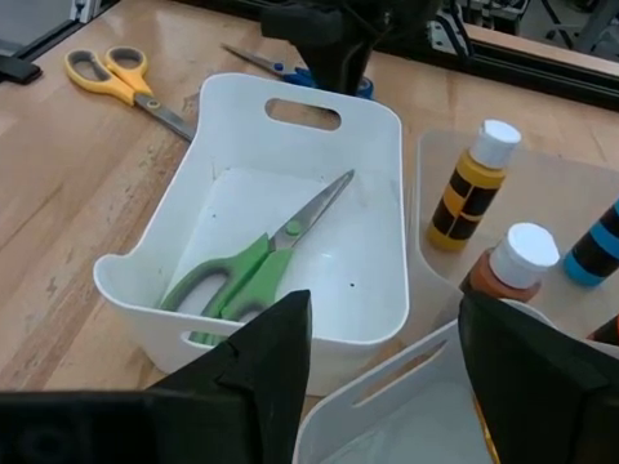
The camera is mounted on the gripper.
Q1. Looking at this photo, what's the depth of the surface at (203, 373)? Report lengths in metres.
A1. 0.065 metres

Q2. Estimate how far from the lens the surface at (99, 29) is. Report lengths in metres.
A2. 0.476 metres

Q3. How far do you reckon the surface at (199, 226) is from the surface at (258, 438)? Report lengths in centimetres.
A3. 24.6 centimetres

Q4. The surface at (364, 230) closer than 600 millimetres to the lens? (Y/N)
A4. Y

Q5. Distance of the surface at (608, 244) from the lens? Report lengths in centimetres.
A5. 28.0 centimetres

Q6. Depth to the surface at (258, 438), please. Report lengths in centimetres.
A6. 6.5 centimetres

